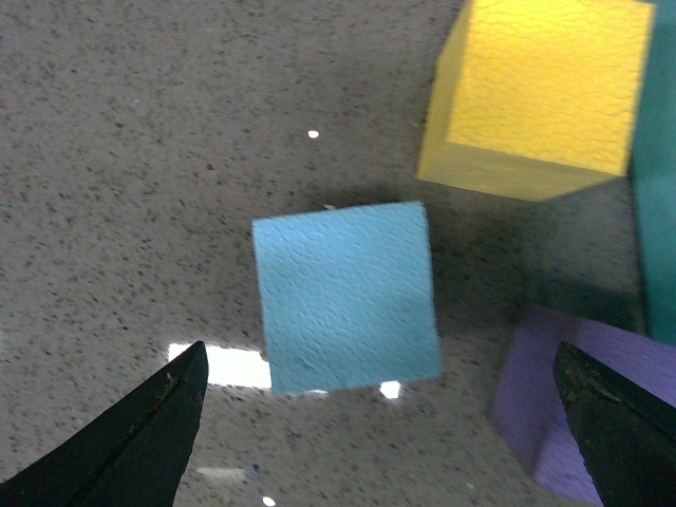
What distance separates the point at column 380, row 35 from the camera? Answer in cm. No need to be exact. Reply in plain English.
Relative to the camera, the point at column 380, row 35 sits at a depth of 19 centimetres.
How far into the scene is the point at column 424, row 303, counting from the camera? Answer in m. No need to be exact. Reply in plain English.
In camera coordinates, the point at column 424, row 303 has a depth of 0.13 metres.
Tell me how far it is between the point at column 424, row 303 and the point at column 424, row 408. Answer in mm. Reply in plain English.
The direct distance between the point at column 424, row 303 and the point at column 424, row 408 works out to 79 millimetres.
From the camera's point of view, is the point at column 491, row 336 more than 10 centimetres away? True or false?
true
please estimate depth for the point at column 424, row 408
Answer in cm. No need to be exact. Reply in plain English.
Along the camera's viewing axis, the point at column 424, row 408 is 19 centimetres out.
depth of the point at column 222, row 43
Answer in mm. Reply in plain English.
The range from the camera to the point at column 222, row 43 is 195 millimetres.
